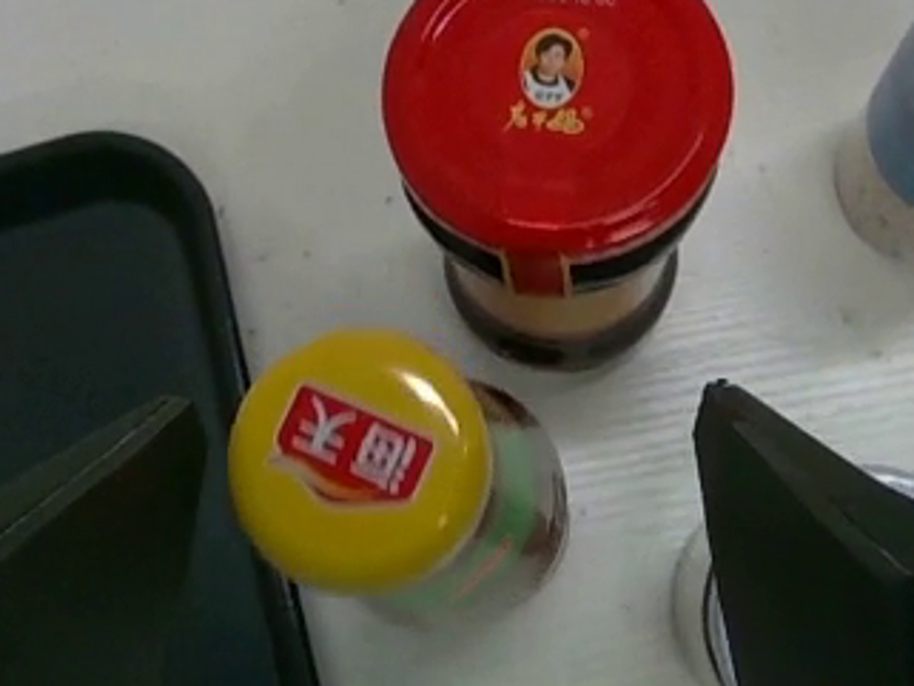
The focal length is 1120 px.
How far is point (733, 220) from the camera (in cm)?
33.9
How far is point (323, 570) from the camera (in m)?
0.136
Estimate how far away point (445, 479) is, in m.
0.137
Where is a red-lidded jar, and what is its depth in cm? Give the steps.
Location: (556, 72)
Edge pixels: (386, 84), (702, 199)
Apparent span = √((702 - 386)² + (199 - 84)²) = 336 px
Real span ≈ 6.3 cm
Distance from the camera = focal length · real span / apparent span = 1120 · 6.3 / 336 = 21.0 cm
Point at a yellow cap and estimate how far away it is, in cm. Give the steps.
Location: (360, 448)
Edge pixels: (229, 461), (491, 461)
Apparent span = 491 - 229 = 262 px
Real span ≈ 3.3 cm
Distance from the camera = focal length · real span / apparent span = 1120 · 3.3 / 262 = 14.1 cm
